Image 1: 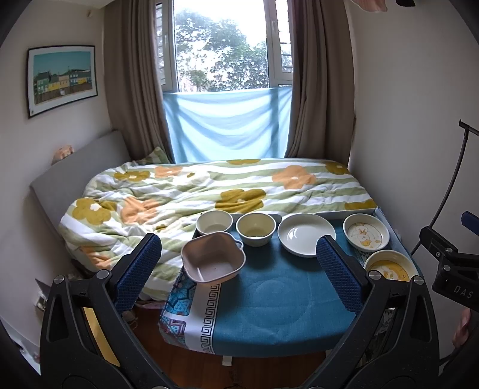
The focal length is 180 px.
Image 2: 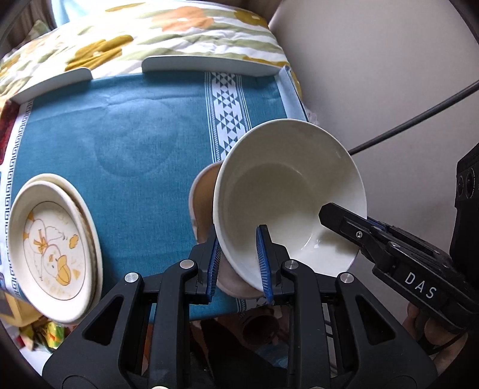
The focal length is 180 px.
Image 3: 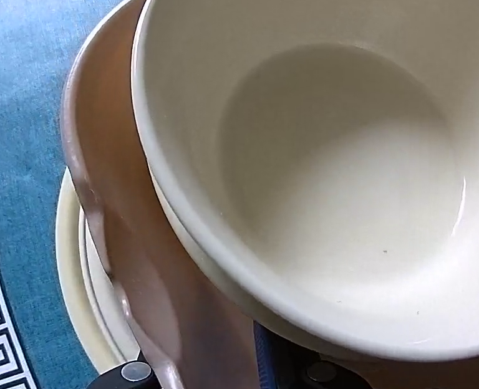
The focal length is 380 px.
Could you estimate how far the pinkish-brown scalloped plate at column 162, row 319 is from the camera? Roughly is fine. 8 cm.
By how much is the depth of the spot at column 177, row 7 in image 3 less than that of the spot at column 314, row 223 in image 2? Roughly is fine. 6 cm.
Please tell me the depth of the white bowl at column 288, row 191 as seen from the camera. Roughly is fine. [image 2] 15 cm.
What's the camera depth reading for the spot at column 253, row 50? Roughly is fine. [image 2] 61 cm.
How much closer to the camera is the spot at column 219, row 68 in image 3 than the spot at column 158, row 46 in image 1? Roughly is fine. 114 cm.
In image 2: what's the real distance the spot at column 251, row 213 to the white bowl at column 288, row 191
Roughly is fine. 4 cm.
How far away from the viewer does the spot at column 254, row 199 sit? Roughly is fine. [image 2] 15 cm.
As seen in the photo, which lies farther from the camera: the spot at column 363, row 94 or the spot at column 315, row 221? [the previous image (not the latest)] The spot at column 363, row 94.
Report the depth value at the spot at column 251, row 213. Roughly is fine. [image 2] 15 cm.
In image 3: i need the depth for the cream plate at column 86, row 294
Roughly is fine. 13 cm.
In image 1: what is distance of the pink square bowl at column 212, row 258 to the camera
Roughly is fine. 48 cm.
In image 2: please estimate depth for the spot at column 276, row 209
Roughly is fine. 15 cm.
